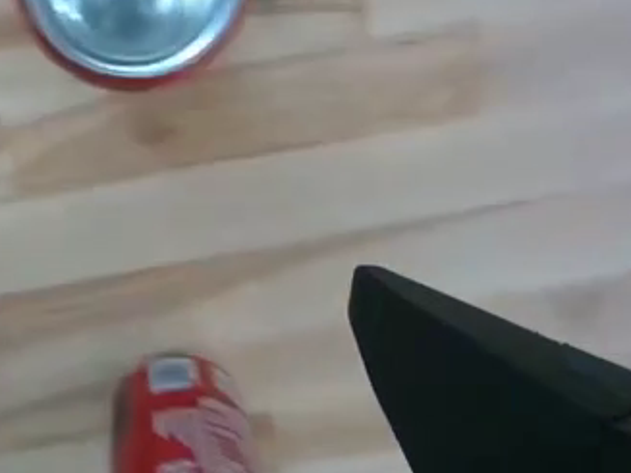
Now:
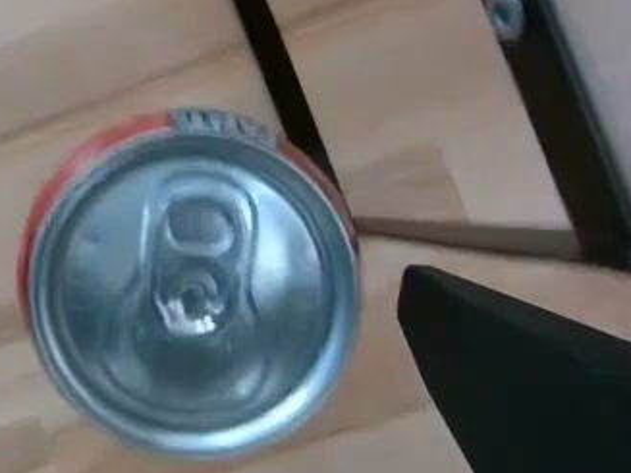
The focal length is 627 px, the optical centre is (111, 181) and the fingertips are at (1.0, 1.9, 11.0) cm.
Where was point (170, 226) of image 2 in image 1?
out of view
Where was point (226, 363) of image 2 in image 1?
[152, 20]
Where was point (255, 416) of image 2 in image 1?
[169, 56]
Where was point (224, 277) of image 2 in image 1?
out of view
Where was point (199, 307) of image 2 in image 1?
out of view
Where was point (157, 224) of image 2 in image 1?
out of view
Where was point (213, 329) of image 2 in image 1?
out of view
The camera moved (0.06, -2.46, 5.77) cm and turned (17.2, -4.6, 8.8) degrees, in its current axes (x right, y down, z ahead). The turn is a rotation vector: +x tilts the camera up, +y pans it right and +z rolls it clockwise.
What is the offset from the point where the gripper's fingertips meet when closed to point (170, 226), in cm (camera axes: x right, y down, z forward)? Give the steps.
In image 1: out of view, so can't triangulate
Depth by eye ≈ 10.3 cm
Right of the camera = (x - centre x) · depth / focal length = (170 - 111) · 10.3 / 627 = 1.0 cm
Down from the camera = (y - centre y) · depth / focal length = (226 - 181) · 10.3 / 627 = 0.7 cm
Offset = (right, down, depth) - fingertips = (1.0, 0.7, 10.3) - (1.0, 1.9, 11.0) = (0.0, -1.2, -0.7) cm
Between the fingers? maybe
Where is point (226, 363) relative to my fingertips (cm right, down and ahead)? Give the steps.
In image 1: (152, 20)
Lens distortion: small
Corrected for the turn = (152, 20) rotated by (-17.2, 4.6, -8.8) degrees = (191, 202)
Parallax in y = 202 - 363 = -161 px
Pixels from centre = 202 - 181 = 21 px
Depth = (focal length · move down - pixels from centre · move ahead) / parallax = (627 · (-2.46) - 21 · 5.77) / (-161) = (-1542.42 - 121.17) / (-161) = -1663.59 / (-161) = 10.3 cm
Right of the camera = (x - centre x) · depth / focal length = (226 - 111) · 10.3 / 627 = 1.9 cm
Down from the camera = (y - centre y) · depth / focal length = (363 - 181) · 10.3 / 627 = 3.0 cm
Offset = (right, down, depth) - fingertips = (1.9, 3.0, 10.3) - (1.0, 1.9, 11.0) = (0.9, 1.1, -0.7) cm
Between the fingers? yes
